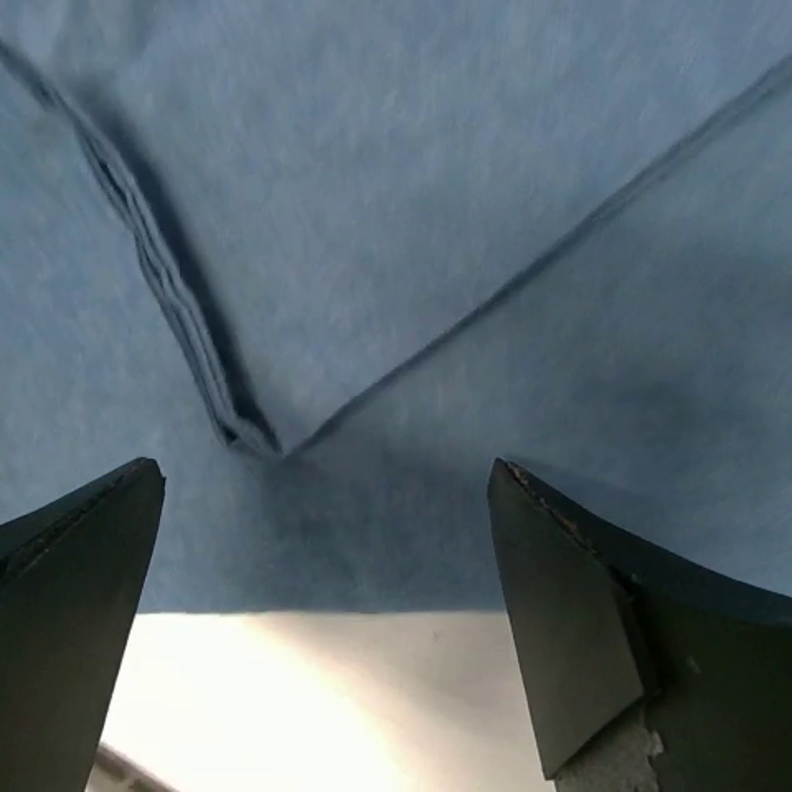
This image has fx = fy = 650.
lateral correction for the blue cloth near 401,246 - Right by 0.018 meters.
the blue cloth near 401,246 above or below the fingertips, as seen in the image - Above.
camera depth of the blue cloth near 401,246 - 0.158 meters.
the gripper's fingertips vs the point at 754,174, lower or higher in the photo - Lower.
